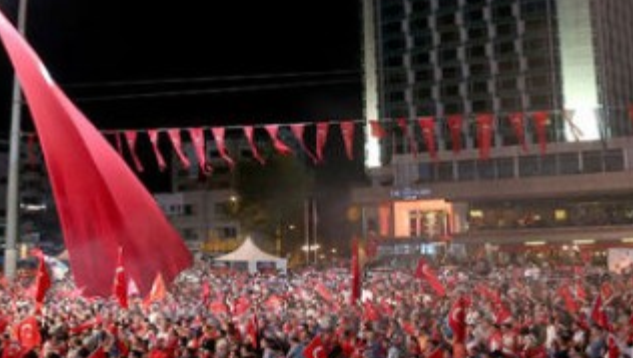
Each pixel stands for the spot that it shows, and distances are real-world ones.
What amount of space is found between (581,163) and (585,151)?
1.24m

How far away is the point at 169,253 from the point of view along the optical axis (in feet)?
49.2

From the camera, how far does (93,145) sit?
14348mm

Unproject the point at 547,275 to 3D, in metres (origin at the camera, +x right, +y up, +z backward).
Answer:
(11.48, -4.79, -38.61)

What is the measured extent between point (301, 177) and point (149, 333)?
52.3m

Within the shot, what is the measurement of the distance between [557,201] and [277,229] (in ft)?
84.0

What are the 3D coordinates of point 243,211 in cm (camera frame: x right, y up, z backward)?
(-609, -268, -6973)

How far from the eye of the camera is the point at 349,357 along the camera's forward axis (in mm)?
14499

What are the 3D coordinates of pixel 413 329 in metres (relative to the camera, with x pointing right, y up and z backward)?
(2.20, -3.35, -17.86)

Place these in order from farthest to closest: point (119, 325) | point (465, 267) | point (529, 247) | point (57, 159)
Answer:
point (529, 247)
point (465, 267)
point (119, 325)
point (57, 159)

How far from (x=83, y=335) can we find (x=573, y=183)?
2264 inches

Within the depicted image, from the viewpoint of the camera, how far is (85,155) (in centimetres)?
1380

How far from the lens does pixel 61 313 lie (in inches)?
880

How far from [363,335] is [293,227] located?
5490 cm

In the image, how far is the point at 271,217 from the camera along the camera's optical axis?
68430 millimetres

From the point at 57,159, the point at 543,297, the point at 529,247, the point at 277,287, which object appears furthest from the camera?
the point at 529,247

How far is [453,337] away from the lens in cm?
1758

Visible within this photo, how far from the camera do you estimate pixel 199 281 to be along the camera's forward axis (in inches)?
1444

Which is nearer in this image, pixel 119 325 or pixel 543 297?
pixel 119 325

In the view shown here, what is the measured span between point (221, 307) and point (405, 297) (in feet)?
19.8

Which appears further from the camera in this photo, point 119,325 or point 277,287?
point 277,287

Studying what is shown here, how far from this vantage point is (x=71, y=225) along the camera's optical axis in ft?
45.1

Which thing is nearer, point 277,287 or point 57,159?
point 57,159
